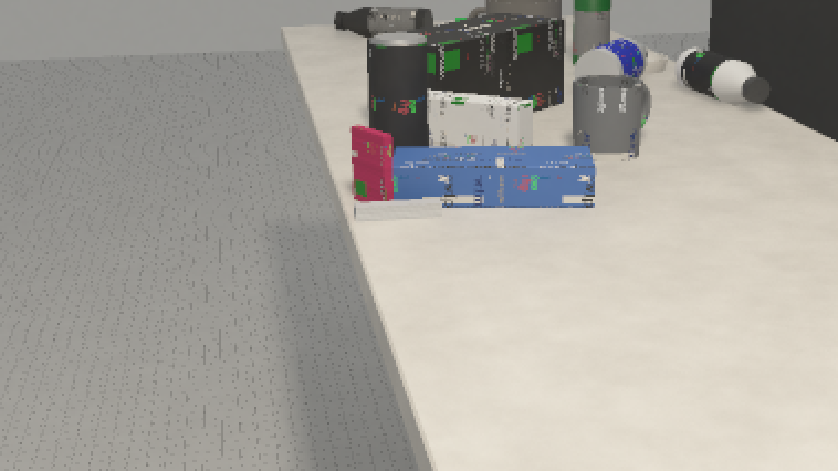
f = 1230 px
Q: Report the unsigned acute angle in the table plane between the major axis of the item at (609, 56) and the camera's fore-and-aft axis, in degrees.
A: 29 degrees.
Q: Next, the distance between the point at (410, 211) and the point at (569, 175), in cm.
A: 14.2 cm.
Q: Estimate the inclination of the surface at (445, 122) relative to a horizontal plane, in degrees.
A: 90 degrees.
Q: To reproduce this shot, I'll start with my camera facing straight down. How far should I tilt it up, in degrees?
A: 72 degrees.
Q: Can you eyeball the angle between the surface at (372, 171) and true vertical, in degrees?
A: 0 degrees.
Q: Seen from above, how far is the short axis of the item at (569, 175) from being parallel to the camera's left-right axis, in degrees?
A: 87 degrees.
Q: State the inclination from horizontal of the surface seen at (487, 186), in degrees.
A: 90 degrees.
